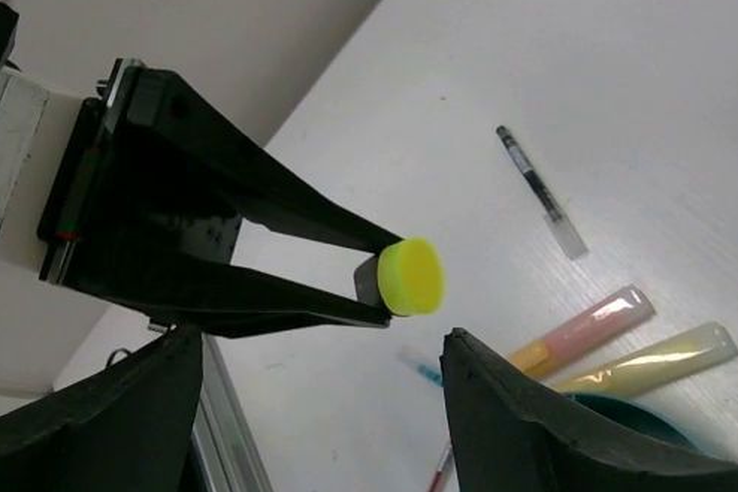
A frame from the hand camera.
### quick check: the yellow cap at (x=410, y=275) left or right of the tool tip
right

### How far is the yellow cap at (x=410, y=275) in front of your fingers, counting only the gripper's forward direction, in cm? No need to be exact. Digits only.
4

